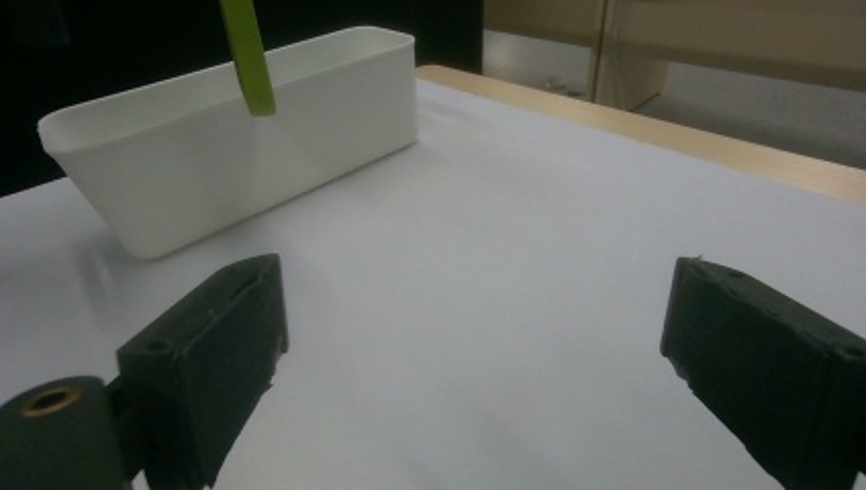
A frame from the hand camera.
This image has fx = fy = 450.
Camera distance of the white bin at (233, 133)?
31.1 centimetres
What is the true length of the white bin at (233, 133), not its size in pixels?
25.6 centimetres
